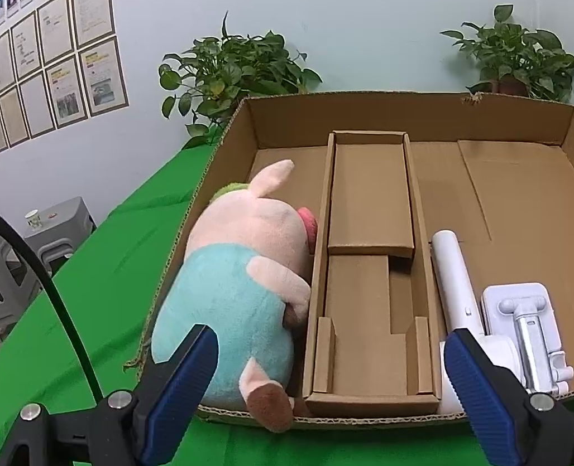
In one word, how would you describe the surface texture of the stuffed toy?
Fuzzy
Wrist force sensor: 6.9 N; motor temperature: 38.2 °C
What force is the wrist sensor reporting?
6.9 N
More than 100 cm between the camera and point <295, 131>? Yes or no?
no
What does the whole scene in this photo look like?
An open cardboard box sits on a green-covered table, holding a plush toy, a cardboard insert and some white plastic items. Two gripper fingers reach in from the bottom of the view. Behind the table are leafy plants, a pale wall with framed papers, and grey stools.
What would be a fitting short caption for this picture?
Robot gripper facing an open box
